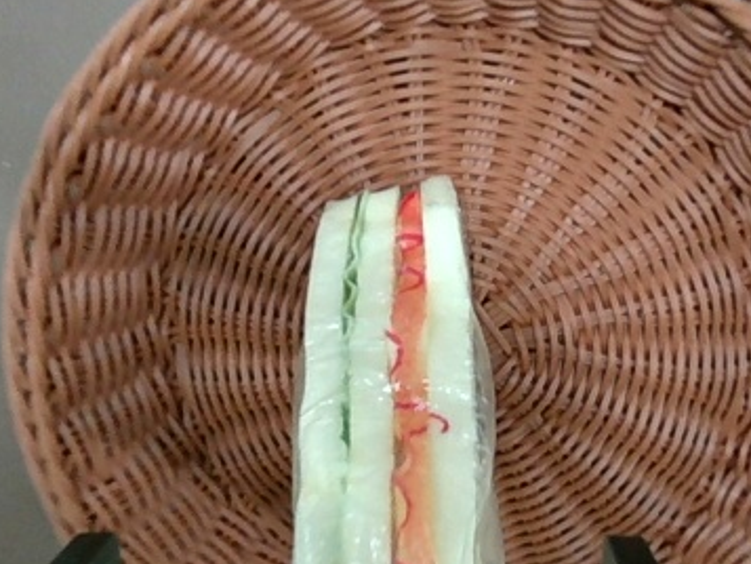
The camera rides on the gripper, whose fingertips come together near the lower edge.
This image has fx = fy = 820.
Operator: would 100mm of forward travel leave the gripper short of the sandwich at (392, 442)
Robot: no
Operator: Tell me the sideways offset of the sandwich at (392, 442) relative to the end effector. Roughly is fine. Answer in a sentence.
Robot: Lining my fingers up with the sandwich at (392, 442) takes a sideways move of 3mm to the right.
